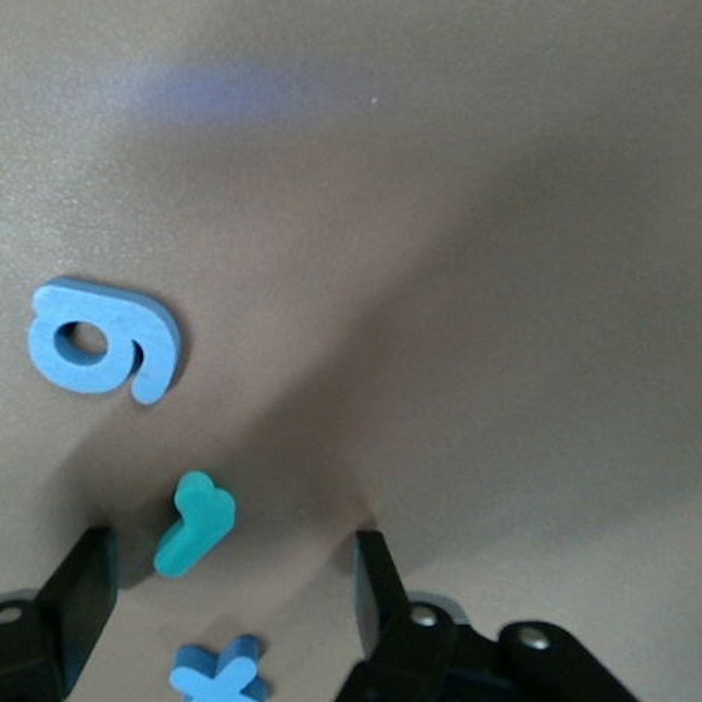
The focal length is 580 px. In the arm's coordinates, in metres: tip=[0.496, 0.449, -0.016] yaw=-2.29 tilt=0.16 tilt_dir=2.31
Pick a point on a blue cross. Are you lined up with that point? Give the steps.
Blue cross: pixel (218, 672)
Spot straight below the gripper: (239, 556)
Gap right in the image: about -0.006 m
Gap up in the image: about -0.025 m
Image right, in the arm's axes = (cos(yaw), sin(yaw)) = (cos(-2.29), sin(-2.29)) = (-0.659, -0.752)
Image up, in the arm's axes = (-sin(yaw), cos(yaw)) = (0.752, -0.659)
Move = gap right * image right + gap up * image up = -0.006 * (-0.659, -0.752) + (-0.025) * (0.752, -0.659) = (-0.015, 0.021) m
Target = tip + move = (0.496, 0.449) + (-0.015, 0.021) = (0.481, 0.470) m
Length of the move = sqrt((-0.015)^2 + 0.021^2) = 0.026 m
Lined up (within 0.02 m)? 0.026 >= 0.02, so no
